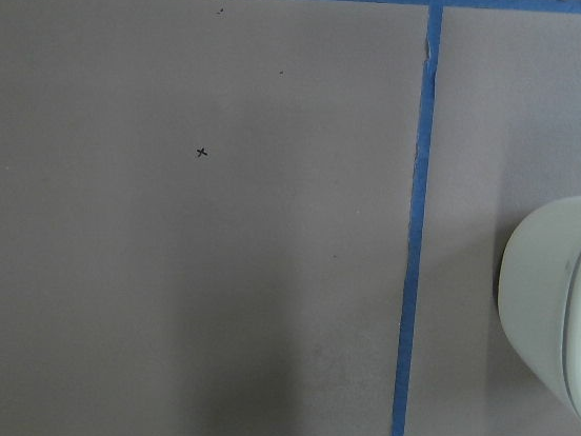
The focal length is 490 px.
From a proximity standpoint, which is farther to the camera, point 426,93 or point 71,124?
point 71,124

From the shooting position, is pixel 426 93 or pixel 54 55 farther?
pixel 54 55

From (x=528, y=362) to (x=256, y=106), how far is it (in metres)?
0.258

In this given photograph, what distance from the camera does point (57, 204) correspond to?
388mm

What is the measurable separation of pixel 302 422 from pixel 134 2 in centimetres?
34.8

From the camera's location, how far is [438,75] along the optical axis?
1.167ft

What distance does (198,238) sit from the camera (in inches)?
14.92

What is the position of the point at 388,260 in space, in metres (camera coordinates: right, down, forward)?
(0.074, 0.032, 0.367)

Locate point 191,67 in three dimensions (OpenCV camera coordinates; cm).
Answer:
(-7.6, -11.5, 37.2)

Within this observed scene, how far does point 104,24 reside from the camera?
0.376 metres

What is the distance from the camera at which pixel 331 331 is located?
37.4 centimetres

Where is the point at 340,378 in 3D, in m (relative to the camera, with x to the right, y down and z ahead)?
(0.038, 0.123, 0.375)

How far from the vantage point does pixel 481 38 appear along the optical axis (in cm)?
35.1

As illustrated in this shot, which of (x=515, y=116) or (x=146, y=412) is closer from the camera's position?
(x=515, y=116)

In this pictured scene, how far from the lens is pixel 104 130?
0.381m

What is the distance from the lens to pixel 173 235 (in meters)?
0.381

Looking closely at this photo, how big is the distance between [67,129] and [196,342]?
0.638 ft

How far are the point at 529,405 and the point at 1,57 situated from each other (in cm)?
48.7

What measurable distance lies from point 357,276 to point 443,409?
4.74 inches

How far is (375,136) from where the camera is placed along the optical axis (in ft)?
1.189

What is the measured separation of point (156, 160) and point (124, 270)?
89 millimetres
